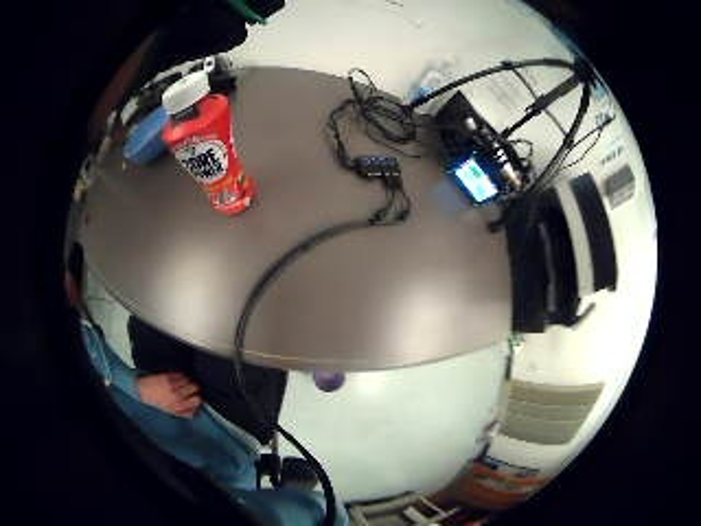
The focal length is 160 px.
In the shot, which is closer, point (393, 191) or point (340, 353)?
point (340, 353)

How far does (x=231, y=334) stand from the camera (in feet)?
0.572

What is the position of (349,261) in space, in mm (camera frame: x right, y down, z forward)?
(-9, 13, 242)

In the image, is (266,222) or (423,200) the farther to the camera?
(423,200)

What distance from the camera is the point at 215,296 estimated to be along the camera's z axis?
18.0cm

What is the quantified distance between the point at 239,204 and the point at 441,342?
0.384 meters

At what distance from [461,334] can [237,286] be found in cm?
37.6

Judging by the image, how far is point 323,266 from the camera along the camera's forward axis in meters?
0.232

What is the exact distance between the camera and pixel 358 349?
0.212 meters

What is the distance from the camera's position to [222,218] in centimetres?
21.1

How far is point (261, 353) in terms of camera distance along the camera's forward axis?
0.182 m

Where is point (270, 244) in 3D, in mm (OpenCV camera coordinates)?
(-121, -13, 219)

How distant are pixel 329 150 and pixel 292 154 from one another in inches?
2.83

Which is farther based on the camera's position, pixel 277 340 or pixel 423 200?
pixel 423 200

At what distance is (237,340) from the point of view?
0.566ft

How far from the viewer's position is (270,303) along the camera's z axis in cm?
20.3

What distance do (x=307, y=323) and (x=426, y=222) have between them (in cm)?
26.4

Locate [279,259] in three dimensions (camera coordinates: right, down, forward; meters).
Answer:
(-0.105, 0.009, 0.215)

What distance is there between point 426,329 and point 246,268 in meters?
0.286

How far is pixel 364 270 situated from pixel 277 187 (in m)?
0.193

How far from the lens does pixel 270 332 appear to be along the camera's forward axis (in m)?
0.193
